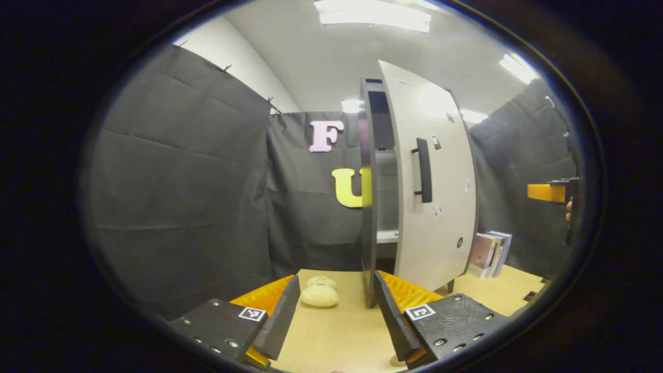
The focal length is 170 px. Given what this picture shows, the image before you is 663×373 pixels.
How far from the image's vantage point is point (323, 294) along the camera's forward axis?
0.529 meters

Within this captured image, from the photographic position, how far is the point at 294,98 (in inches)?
123.75

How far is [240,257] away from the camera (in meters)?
0.842

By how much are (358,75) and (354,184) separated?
8.130 feet

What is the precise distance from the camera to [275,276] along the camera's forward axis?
111.6 cm

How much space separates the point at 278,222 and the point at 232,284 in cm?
62.1

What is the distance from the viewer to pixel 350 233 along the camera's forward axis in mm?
1169

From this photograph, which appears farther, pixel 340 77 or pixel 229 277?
pixel 340 77

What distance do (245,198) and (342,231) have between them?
0.736m

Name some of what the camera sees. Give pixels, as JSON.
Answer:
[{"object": "door", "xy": [432, 176]}, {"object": "desk", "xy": [336, 336]}]

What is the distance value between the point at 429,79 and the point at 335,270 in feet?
10.179

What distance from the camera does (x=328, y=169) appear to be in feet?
4.336

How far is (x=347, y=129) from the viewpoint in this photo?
1426mm

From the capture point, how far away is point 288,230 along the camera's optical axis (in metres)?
1.160

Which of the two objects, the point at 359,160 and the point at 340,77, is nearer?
the point at 359,160

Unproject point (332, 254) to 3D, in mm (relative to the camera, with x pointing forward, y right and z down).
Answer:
(1136, 15, 553)

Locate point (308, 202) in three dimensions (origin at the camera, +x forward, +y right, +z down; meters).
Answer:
(1.214, -0.158, 0.118)

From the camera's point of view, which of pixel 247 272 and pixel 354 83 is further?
pixel 354 83
